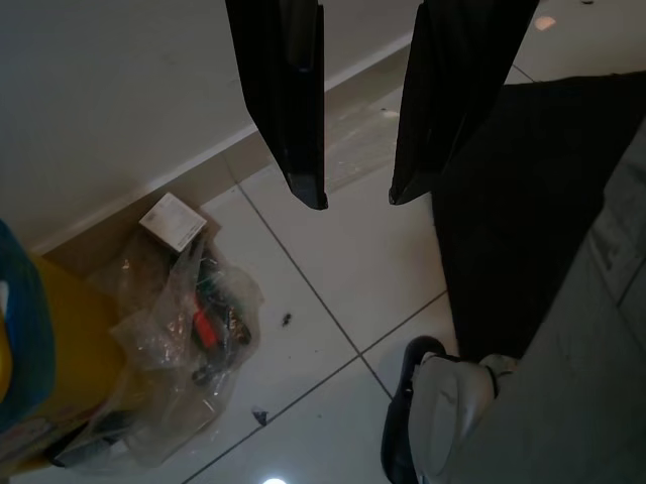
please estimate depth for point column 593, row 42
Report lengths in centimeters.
84.2 cm
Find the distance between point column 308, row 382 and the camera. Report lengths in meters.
0.582 m
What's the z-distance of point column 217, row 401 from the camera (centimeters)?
56.4 cm
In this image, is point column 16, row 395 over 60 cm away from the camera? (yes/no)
No
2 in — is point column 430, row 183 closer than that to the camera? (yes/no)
No
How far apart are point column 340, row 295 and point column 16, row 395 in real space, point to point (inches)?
16.5 in
